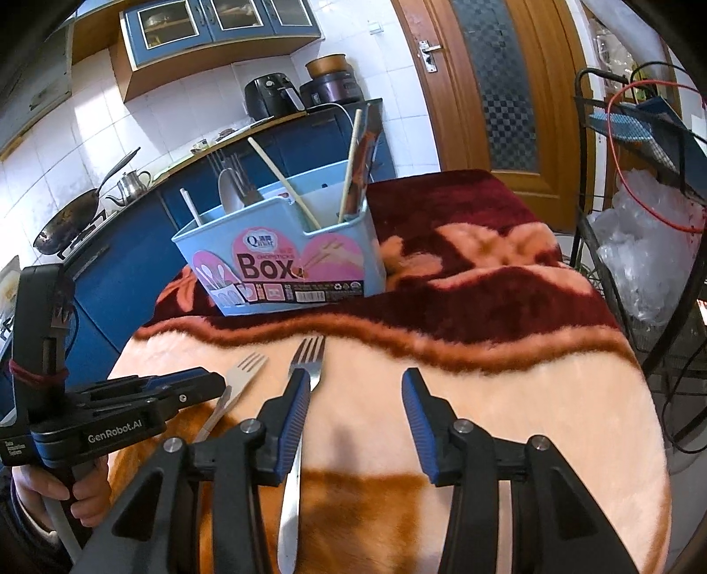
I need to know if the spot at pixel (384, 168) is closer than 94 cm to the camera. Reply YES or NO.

NO

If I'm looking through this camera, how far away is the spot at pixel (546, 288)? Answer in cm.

17.1 cm

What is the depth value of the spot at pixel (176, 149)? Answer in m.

0.909 m

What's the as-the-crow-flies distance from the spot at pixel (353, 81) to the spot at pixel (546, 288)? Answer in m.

1.490 m

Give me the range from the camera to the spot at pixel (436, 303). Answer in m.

0.196 m

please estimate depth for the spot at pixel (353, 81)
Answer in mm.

1067 mm

